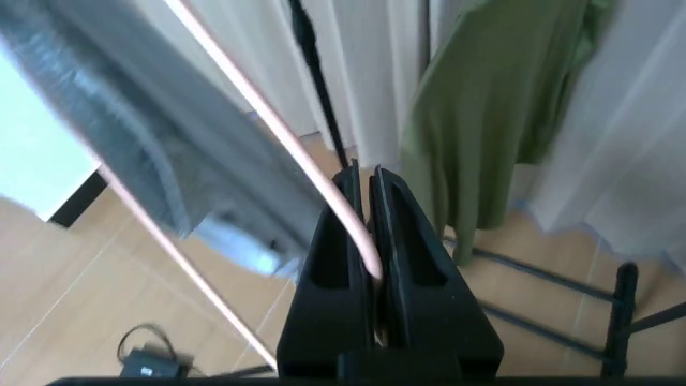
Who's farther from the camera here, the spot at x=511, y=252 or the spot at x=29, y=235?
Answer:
The spot at x=29, y=235.
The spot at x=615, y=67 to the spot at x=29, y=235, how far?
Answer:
2184 millimetres.
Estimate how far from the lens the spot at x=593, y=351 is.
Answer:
883 millimetres.
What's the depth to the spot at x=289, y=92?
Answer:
1141 millimetres.
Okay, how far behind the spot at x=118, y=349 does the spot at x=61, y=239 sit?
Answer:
271 millimetres.
